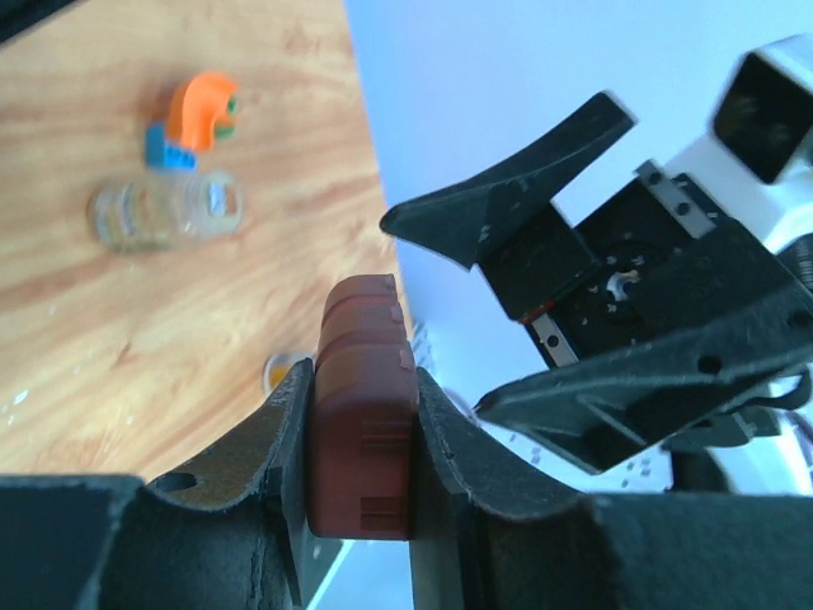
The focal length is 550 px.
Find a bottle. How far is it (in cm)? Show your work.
Location: (175, 209)
Edges: (89, 217), (243, 203)
Size in pixels = sqrt((243 - 89)^2 + (217 - 203)^2) = 155 px
Real size: about 10.3 cm
Distance from the camera = focal length * real size / size in pixels = 550 * 10.3 / 155 = 36.5 cm
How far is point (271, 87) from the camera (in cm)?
56.5
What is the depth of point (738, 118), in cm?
22.5
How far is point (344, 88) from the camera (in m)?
0.715
